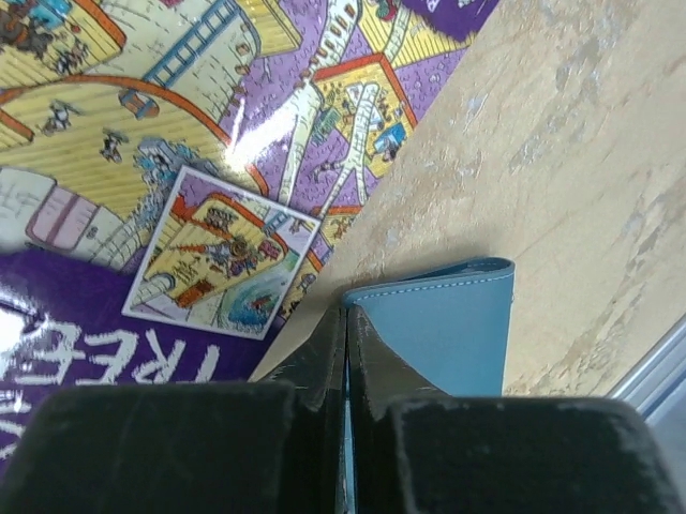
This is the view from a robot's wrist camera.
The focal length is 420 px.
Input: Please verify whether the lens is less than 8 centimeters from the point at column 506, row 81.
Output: No
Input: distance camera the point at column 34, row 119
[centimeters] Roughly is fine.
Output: Around 8 centimeters
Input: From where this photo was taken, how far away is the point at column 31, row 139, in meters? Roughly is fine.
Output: Around 0.08 meters
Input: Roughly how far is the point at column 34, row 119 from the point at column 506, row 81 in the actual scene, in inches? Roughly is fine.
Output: Around 6 inches
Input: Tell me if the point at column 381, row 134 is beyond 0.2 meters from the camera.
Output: No
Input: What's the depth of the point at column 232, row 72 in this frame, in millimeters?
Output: Around 90 millimeters
